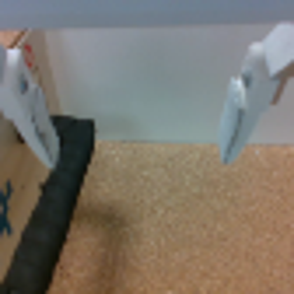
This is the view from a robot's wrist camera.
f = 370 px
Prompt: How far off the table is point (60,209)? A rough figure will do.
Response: 6 inches

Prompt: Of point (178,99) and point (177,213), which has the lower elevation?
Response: point (177,213)

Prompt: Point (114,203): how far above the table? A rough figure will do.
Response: 0 inches

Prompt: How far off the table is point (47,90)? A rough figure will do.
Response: 6 inches

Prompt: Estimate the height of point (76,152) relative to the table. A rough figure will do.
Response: 6 inches

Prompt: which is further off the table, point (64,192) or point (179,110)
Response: point (64,192)

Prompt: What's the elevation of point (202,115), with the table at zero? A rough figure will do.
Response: 2 inches

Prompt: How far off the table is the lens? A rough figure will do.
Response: 15 inches

